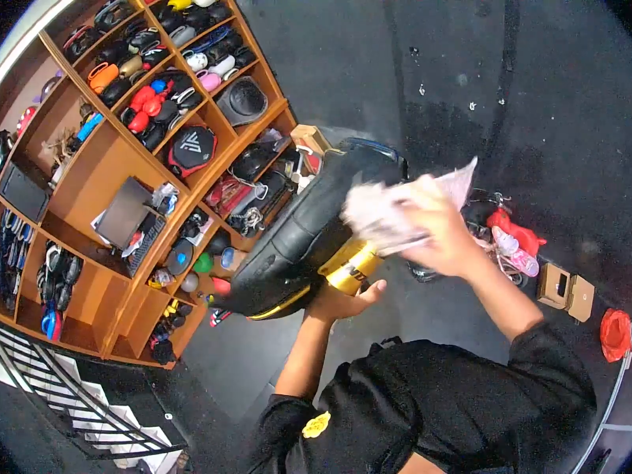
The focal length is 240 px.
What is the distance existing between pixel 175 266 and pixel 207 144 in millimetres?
941

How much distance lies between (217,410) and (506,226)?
265.9 centimetres

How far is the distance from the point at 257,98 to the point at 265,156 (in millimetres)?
536

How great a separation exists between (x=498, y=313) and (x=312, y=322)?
31.3cm

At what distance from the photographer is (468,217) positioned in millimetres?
1324

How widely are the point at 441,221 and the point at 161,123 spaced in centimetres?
143.2

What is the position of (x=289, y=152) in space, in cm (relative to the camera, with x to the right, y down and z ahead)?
(-23.0, -73.0, 200.6)

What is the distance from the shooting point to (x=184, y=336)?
5.714 feet

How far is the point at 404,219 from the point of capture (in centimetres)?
25.1

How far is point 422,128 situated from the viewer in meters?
1.106

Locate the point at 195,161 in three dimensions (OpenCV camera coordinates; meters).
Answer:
(-0.789, -0.498, 1.401)

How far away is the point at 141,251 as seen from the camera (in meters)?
1.274

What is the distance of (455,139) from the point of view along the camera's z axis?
3.332 ft

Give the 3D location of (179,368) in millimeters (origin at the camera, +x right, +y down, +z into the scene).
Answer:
(-1205, 1139, 1662)

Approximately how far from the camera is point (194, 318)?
179.8 centimetres

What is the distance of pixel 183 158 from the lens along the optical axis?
1.358 m

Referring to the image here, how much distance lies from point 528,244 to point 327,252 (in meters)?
1.521

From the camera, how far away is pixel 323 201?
31.7 cm
